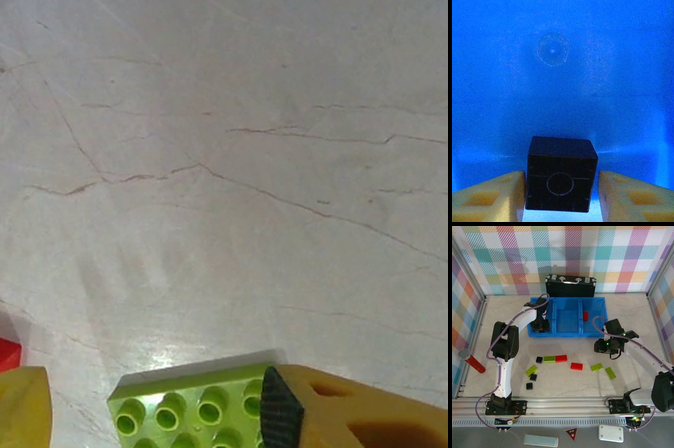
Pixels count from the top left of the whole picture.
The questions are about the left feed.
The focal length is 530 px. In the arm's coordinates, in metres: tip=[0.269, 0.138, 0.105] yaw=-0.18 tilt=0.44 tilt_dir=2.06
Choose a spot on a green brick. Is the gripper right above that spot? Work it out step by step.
Green brick: at (188, 425)
Where the gripper would land: (232, 265)
Gap right in the image ≈ -0.013 m
Gap up in the image ≈ -0.057 m
Image right, in the arm's axes = (cos(yaw), sin(yaw)) = (cos(-0.18), sin(-0.18)) = (0.984, -0.179)
Image up, in the arm's axes = (-sin(yaw), cos(yaw)) = (0.179, 0.984)
Move = gap right · image right + gap up · image up = -0.013 · (0.984, -0.179) + (-0.057) · (0.179, 0.984) = (-0.023, -0.054) m
Goal = tip + move = (0.269, 0.138) + (-0.023, -0.054) = (0.246, 0.084) m
Length of the move = √((-0.023)² + (-0.054)²) = 0.059 m
Lined up (within 0.02 m)? 0.059 ≥ 0.02, so no
